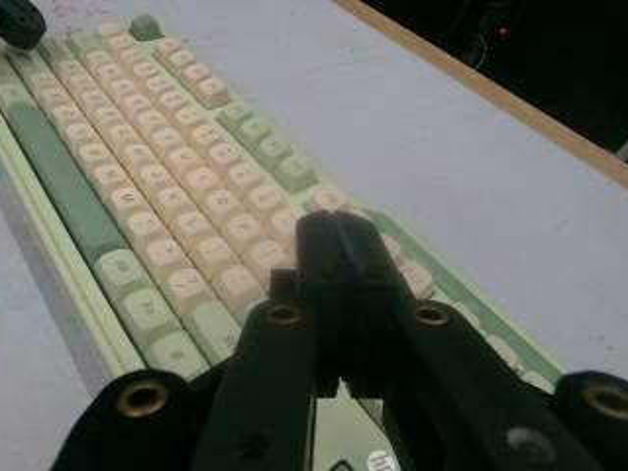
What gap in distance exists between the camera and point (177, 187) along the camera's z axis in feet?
0.69

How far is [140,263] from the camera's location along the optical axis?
0.584 feet

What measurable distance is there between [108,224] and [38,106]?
4.22 inches

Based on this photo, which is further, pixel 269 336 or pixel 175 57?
pixel 175 57

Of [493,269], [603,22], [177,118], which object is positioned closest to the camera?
[177,118]

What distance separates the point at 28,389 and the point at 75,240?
0.06 metres

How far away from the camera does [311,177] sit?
231mm

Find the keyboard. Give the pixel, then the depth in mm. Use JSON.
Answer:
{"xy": [126, 177], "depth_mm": 207}

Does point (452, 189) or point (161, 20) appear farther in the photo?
point (161, 20)

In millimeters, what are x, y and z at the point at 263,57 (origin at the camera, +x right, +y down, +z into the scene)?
(-46, -163, 389)

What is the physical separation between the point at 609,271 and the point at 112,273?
0.30 m

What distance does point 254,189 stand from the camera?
0.702ft

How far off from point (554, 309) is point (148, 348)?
0.23 metres

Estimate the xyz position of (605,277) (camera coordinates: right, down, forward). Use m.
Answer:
(0.192, 0.028, 0.287)

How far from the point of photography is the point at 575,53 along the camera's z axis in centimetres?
156.3

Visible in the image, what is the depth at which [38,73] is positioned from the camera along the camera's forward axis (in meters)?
0.25

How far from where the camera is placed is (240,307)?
0.571 ft

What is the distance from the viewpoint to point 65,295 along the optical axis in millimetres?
176
